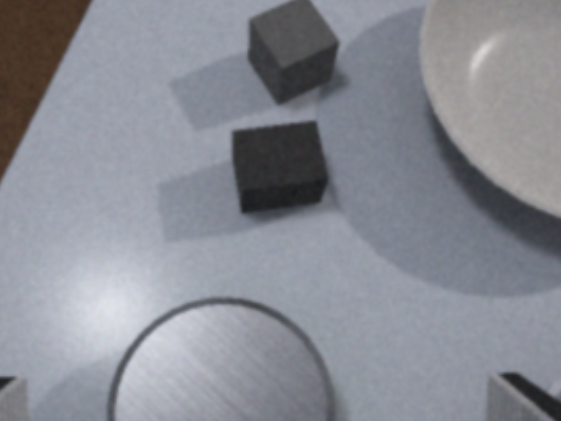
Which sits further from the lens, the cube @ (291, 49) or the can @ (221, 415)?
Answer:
I think the cube.
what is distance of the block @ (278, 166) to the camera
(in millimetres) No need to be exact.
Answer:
Looks like 254 millimetres.
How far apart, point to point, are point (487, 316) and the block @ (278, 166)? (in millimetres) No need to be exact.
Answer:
Close to 117 millimetres.
